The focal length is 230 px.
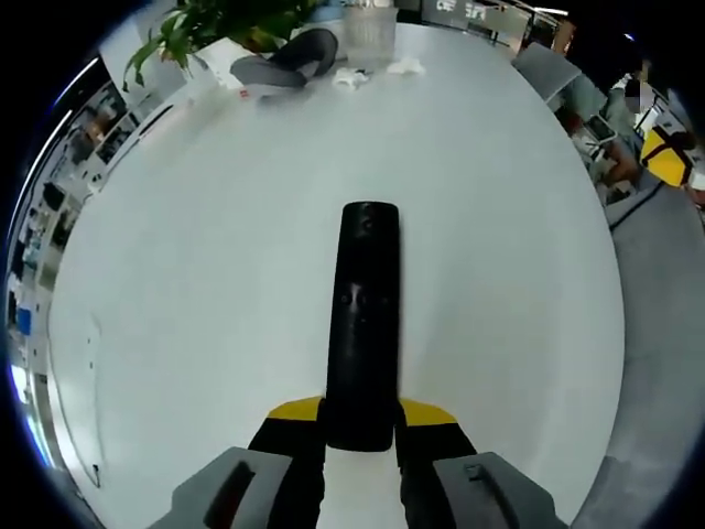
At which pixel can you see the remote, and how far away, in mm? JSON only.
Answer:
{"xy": [364, 320], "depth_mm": 116}

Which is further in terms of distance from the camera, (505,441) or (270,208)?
(270,208)

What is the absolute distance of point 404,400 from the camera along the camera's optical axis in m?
0.10

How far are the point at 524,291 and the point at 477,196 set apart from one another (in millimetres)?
84

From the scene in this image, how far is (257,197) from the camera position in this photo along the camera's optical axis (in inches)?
6.71

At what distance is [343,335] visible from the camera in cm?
11.5

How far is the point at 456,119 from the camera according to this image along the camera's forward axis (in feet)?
0.66

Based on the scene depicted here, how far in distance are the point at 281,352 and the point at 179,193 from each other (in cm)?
21.7

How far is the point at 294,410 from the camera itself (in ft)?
0.28

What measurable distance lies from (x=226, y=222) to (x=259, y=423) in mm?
156

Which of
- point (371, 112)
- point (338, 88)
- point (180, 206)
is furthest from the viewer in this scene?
point (338, 88)

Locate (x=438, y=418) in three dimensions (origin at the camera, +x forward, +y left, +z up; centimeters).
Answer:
(7.8, -2.9, -5.4)

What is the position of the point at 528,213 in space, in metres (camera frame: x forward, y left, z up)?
(0.161, -0.143, 0.062)

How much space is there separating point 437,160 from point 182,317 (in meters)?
0.25

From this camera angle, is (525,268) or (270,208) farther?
(270,208)

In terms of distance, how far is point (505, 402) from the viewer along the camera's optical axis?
0.12 metres

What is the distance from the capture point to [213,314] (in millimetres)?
141

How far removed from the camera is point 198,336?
0.14 meters
